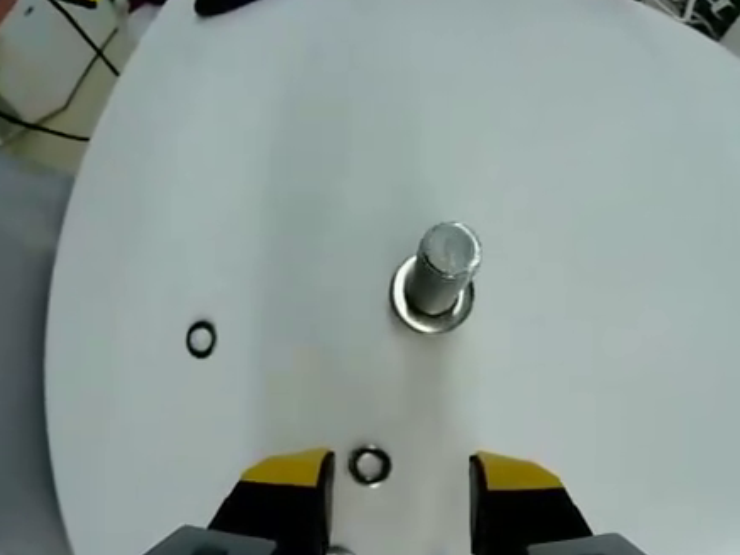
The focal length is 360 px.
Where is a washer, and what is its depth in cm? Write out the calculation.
Position in the image: (370, 464)
Opposite edges: (347, 466), (392, 466)
Span in pixels = 392 - 347 = 45 px
Physical span ≈ 1.9 cm
Depth = focal length * physical span / span in pixels = 360 * 1.9 / 45 = 15.2 cm
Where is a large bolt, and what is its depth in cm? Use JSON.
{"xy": [437, 276], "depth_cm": 10.7}
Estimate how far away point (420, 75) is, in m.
0.199
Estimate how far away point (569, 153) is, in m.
0.187
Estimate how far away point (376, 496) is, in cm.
14.4
